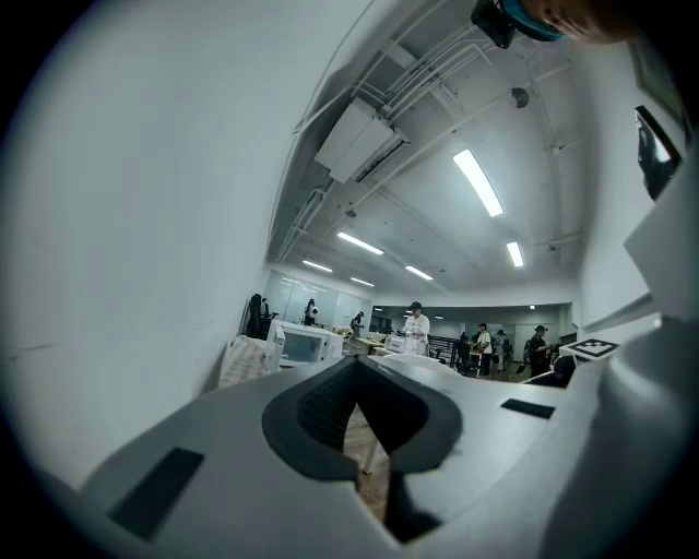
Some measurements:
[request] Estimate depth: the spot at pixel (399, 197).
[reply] around 2.78 metres
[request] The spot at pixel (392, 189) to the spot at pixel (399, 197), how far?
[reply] around 0.19 metres
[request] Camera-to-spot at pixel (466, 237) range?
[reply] around 3.33 metres
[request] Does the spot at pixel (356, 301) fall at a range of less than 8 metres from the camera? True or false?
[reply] true
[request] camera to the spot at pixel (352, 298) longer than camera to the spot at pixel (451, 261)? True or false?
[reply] true
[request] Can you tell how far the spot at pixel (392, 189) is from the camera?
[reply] around 2.69 metres
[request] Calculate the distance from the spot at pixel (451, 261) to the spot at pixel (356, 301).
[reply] around 3.64 metres
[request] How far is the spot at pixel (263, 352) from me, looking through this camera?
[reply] around 1.04 metres
